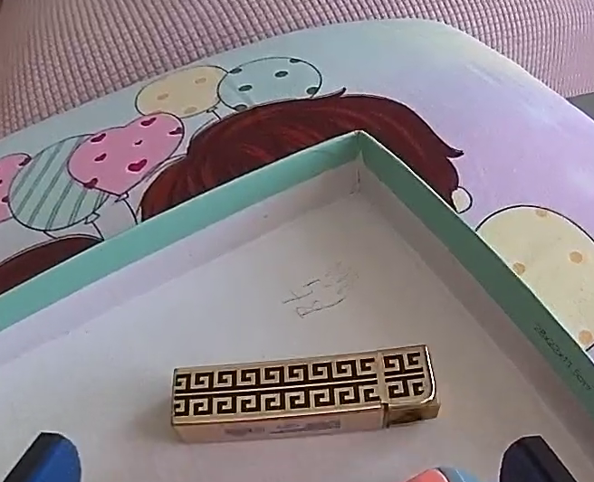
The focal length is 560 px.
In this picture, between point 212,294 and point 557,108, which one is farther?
point 557,108

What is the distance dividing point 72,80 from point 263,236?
0.847 ft

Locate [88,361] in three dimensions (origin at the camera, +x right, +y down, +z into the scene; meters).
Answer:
(-0.077, 0.043, 0.191)

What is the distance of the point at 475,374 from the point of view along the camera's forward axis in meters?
0.176

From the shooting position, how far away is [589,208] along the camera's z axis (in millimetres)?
218

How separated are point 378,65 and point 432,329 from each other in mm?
177

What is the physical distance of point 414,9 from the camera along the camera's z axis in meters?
0.432

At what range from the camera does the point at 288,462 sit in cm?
16.2

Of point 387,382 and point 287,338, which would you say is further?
point 287,338

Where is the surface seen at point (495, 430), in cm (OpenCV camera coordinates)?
(6.4, 6.0, 16.2)

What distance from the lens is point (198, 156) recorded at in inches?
10.35

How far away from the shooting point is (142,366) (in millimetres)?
188

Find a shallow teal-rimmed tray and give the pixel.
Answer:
[466, 223]

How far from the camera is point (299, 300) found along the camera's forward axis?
201 millimetres

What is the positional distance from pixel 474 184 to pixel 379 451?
124 mm

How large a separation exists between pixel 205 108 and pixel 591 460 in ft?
0.806

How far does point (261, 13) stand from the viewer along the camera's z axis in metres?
0.409

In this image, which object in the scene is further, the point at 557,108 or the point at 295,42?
the point at 295,42
